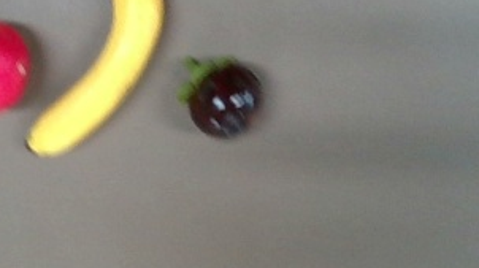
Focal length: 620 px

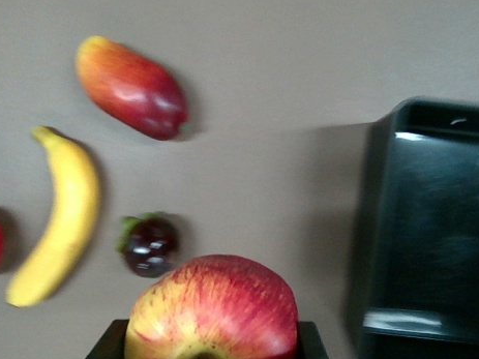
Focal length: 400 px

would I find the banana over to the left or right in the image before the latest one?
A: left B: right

A

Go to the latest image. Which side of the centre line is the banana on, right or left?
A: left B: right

A

